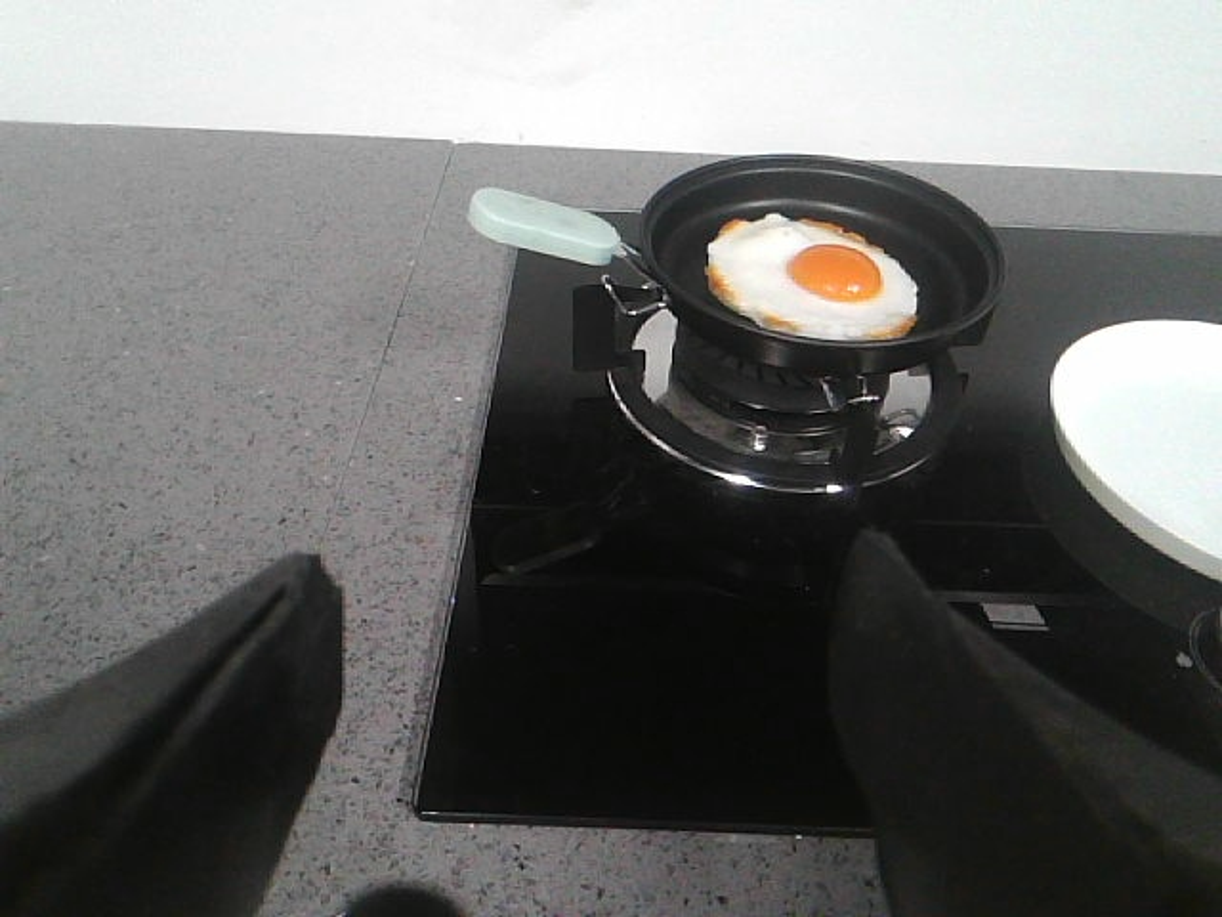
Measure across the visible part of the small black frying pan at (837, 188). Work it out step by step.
Physical size ≈ 22.4 cm
Edge pixels: (468, 212), (998, 291)
Apparent size = √((998 - 468)² + (291 - 212)²) = 536 px
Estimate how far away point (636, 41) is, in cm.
64.5
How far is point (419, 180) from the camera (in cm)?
64.9
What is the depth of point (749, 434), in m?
0.434
